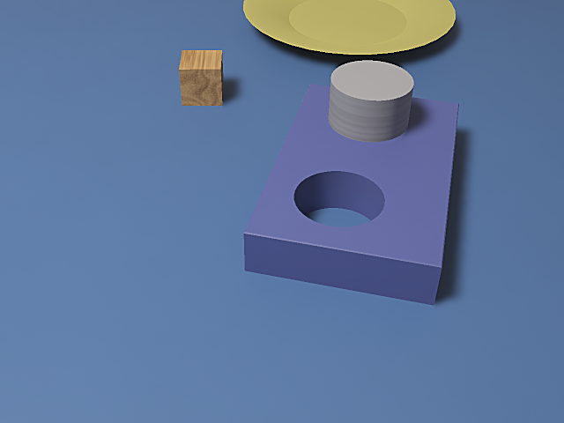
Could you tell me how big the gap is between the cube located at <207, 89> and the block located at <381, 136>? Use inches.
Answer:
2
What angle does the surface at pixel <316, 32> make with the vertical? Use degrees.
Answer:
90
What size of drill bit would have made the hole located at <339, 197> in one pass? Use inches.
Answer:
2
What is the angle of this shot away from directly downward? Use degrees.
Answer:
51
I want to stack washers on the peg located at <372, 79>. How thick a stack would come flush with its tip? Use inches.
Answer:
1
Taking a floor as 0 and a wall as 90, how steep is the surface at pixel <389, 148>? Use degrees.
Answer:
0
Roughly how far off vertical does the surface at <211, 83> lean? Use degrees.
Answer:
0
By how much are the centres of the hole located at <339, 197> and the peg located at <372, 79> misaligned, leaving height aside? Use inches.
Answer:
3
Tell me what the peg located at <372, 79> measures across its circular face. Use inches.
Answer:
2
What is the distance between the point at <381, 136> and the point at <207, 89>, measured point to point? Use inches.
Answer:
5
